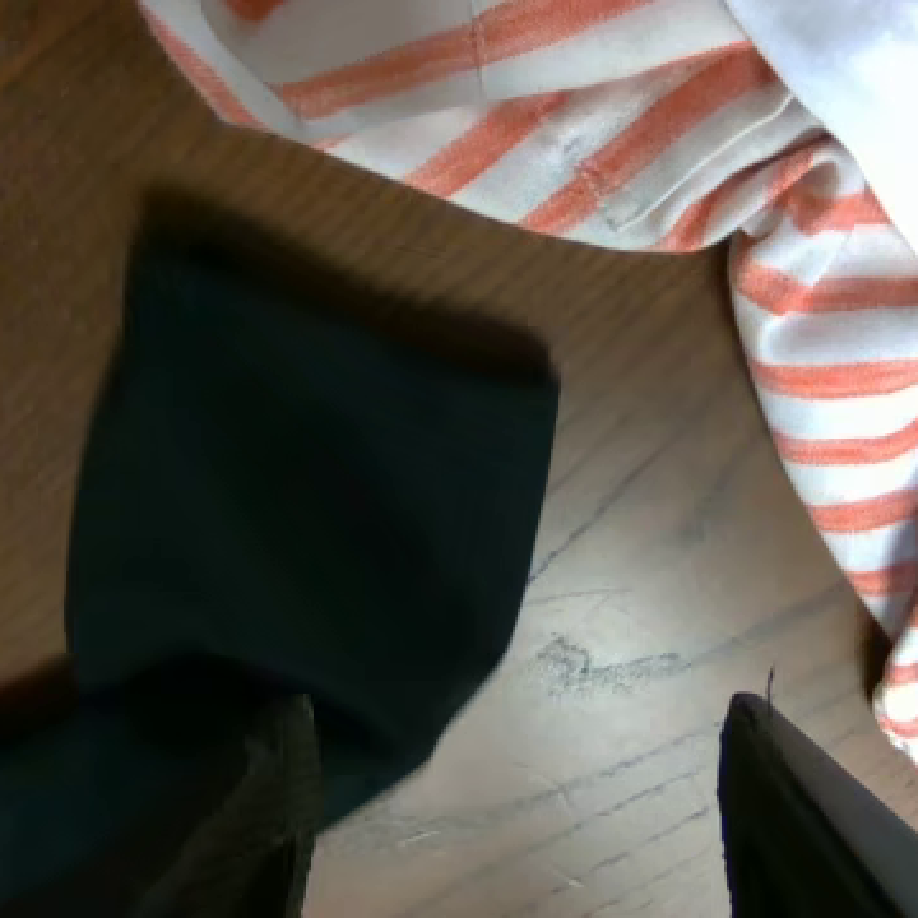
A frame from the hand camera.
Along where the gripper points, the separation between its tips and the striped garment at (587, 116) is 11 centimeters.
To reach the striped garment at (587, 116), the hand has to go right.
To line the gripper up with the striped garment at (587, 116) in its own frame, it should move 1 centimeter right and 6 centimeters up.
